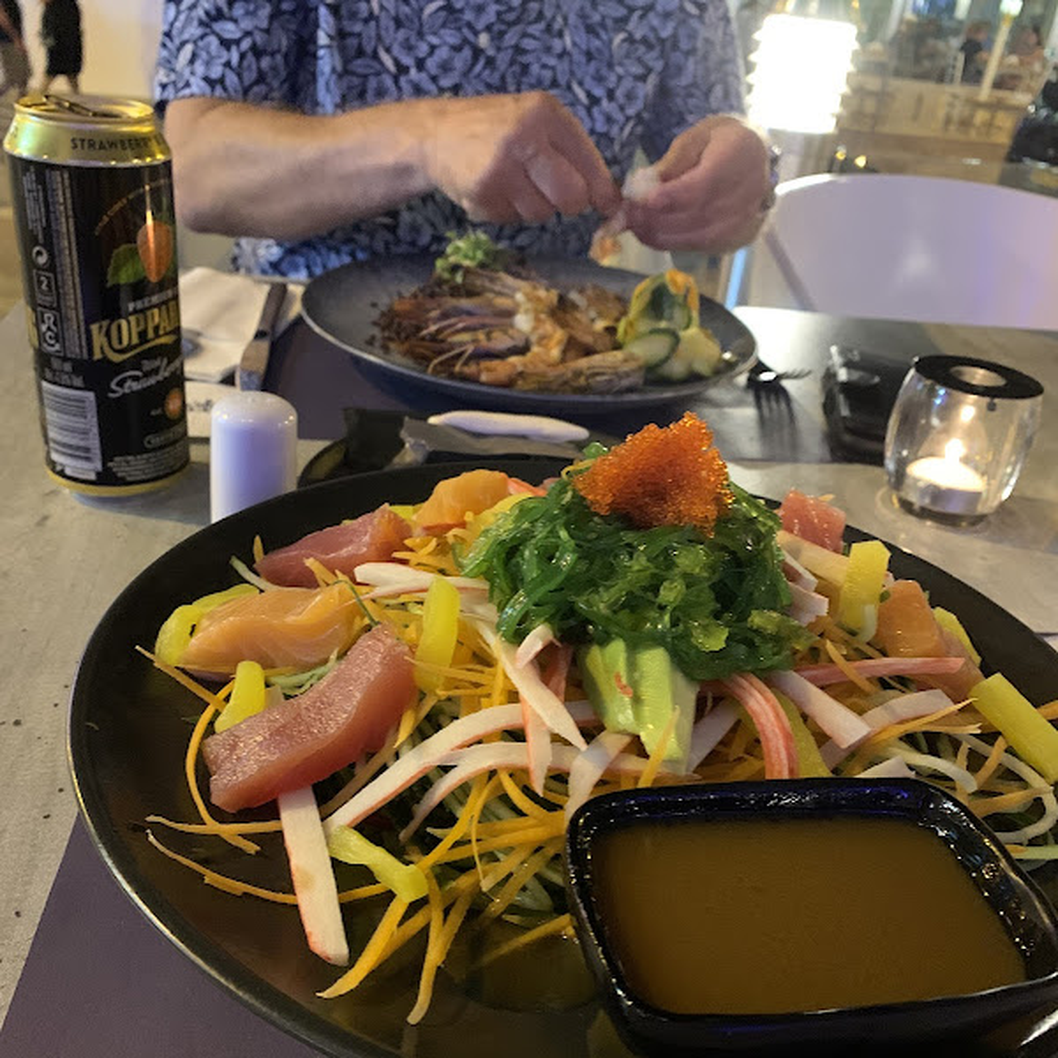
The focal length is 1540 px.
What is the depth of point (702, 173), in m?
0.932
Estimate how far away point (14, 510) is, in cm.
65.5
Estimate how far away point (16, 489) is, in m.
0.669
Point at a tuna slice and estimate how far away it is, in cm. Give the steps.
Location: (314, 727)
Opposite edges: (210, 796), (409, 662)
Size in pixels = √((409 - 210)² + (796 - 662)²) = 240 px
Physical size ≈ 7.8 cm
Distance = focal length × physical size / size in pixels = 1540 × 7.8 / 240 = 50.0 cm
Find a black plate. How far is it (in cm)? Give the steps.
Location: (394, 277)
Opposite edges: (302, 312), (746, 365)
Size in pixels = √((746 - 302)² + (365 - 312)²) = 447 px
Physical size ≈ 23.9 cm
Distance = focal length × physical size / size in pixels = 1540 × 23.9 / 447 = 82.3 cm
